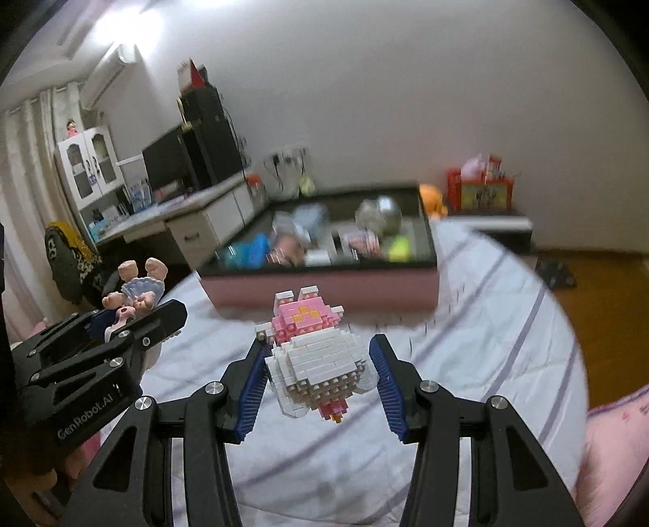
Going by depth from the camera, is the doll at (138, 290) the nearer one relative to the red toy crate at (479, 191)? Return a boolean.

true

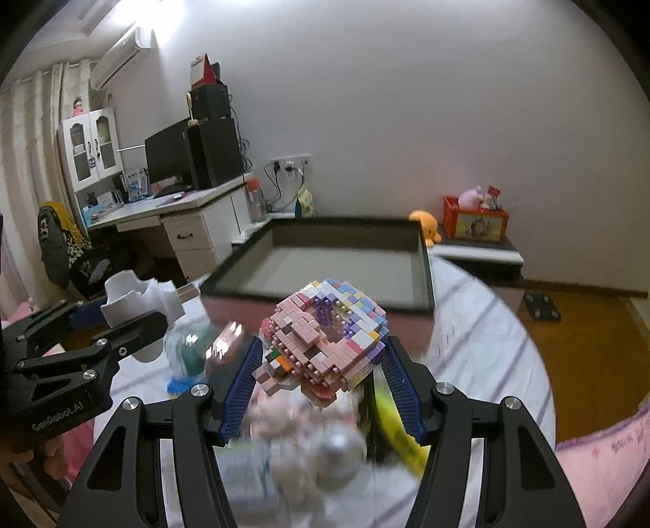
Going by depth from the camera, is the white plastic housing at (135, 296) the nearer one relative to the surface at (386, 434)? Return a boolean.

true

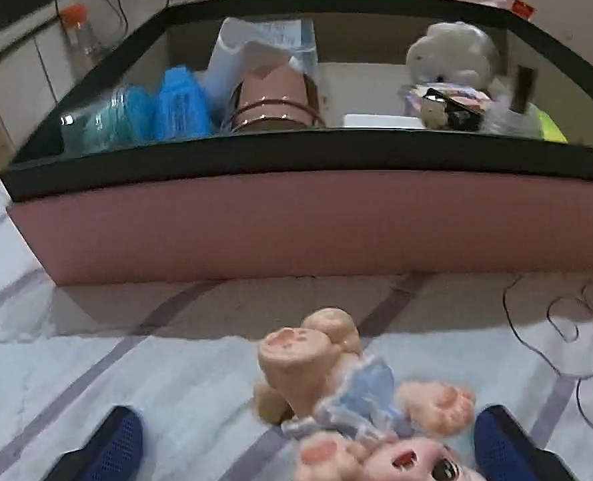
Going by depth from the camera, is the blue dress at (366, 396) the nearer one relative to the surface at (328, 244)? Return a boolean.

true

